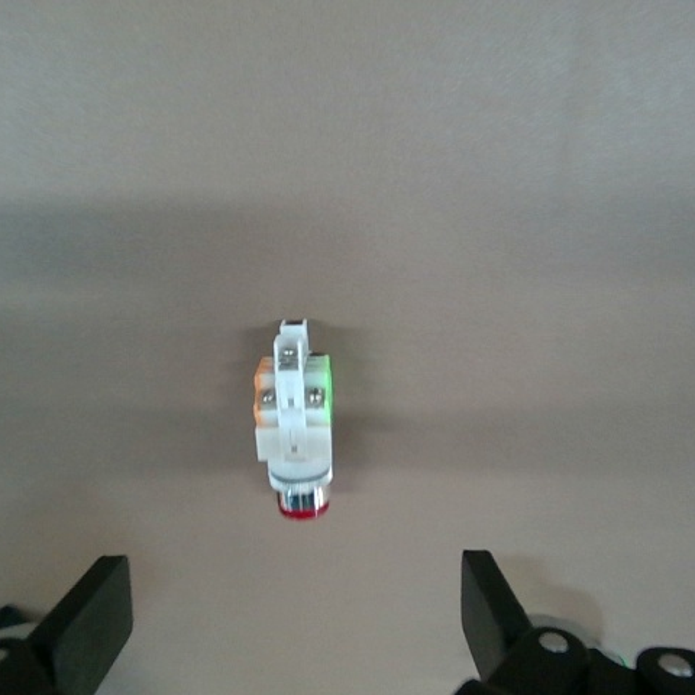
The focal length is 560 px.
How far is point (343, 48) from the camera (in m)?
0.208
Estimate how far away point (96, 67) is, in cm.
21.0
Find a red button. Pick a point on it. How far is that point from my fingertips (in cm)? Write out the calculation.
Where the fingertips would meet: pixel (299, 565), depth: about 16.4 cm
Red button: pixel (297, 417), depth: about 22.1 cm
Ahead = object depth - fingertip depth = 22.1 - 16.4 = 5.7 cm
Right of the fingertips: about -0.4 cm
Down from the fingertips: about -3.7 cm
Distance = sqrt(ahead^2 + right^2 + down^2) = sqrt(5.7^2 + (-0.4)^2 + (-3.7)^2) = 6.8 cm
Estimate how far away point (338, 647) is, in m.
0.304
